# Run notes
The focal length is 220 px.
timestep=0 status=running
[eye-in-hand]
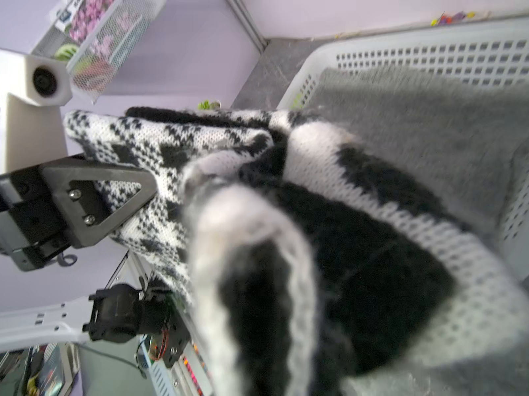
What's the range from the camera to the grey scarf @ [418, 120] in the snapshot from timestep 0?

11.5in.

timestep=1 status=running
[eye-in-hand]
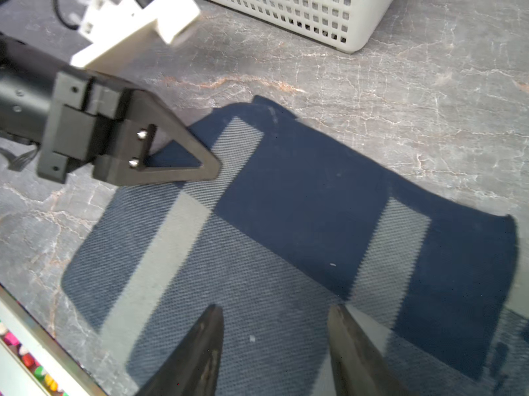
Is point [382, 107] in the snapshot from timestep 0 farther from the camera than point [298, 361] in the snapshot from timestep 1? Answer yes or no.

Yes.

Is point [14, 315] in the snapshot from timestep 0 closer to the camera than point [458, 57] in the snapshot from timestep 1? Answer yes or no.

No.

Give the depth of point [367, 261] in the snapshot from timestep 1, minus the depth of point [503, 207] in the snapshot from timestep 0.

-1.6in.

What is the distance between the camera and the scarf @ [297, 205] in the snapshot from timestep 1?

7.7in.

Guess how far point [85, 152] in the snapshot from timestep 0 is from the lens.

6.6in.

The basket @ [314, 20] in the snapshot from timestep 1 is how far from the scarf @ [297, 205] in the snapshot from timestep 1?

7.5in.

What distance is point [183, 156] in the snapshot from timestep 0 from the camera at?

5.4in.

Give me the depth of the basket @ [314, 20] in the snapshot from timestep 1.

9.3in.

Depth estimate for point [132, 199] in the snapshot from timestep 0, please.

6.4in.

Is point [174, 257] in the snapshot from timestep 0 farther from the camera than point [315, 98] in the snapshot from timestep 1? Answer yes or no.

No.

